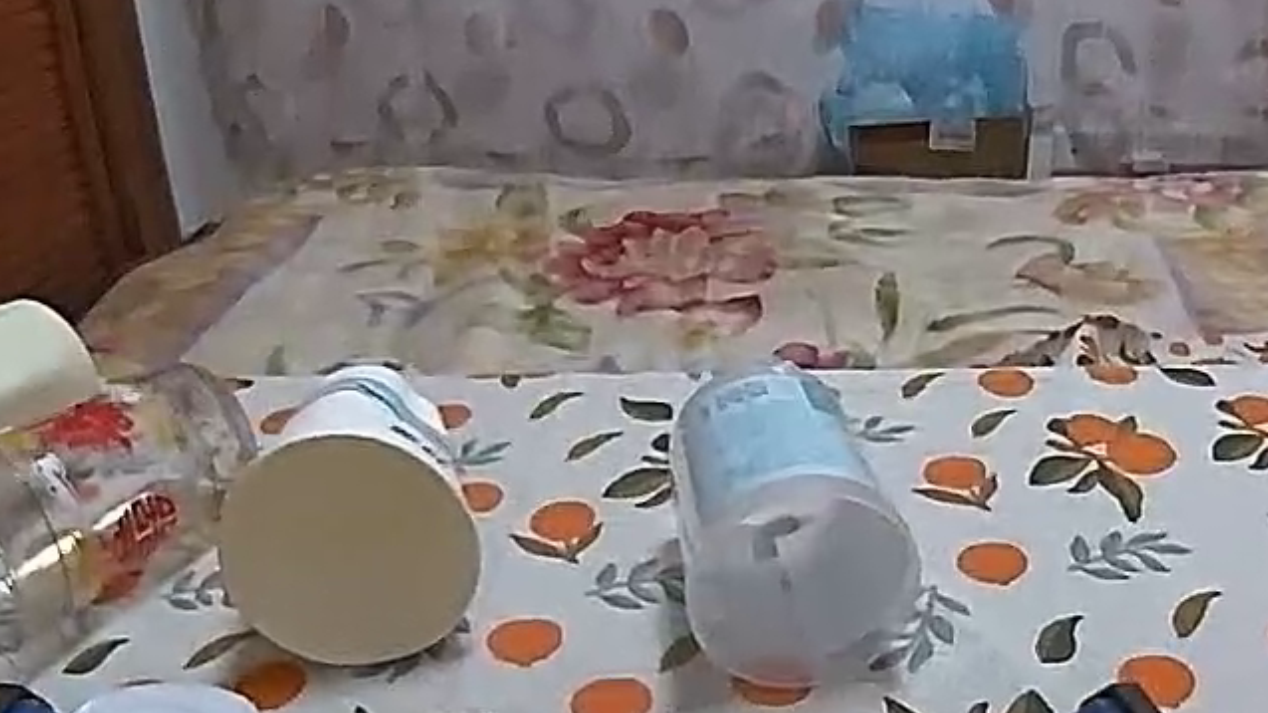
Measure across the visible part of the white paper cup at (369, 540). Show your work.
True size ≈ 7.1 cm
Edges: (268, 445), (458, 623)
Size in pixels = √((458 - 268)² + (623 - 445)²) = 260 px
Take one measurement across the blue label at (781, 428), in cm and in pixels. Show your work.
True size ≈ 4.4 cm
Edges: (682, 459), (840, 411)
Size in pixels = √((840 - 682)² + (459 - 411)²) = 165 px
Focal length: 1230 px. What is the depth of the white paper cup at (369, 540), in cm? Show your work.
Depth = focal length × true size / size in pixels = 1230 × 7.1 / 260 = 33.6 cm
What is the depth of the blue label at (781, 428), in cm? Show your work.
Depth = focal length × true size / size in pixels = 1230 × 4.4 / 165 = 32.8 cm
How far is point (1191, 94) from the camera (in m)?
1.965
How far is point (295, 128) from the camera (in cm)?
243.7
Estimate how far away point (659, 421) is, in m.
0.447
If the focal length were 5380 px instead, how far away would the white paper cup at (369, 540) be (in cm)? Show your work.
Depth = focal length × true size / size in pixels = 5380 × 7.1 / 260 = 146.9 cm
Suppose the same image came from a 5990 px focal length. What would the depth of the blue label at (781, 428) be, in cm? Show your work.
Depth = focal length × true size / size in pixels = 5990 × 4.4 / 165 = 159.7 cm
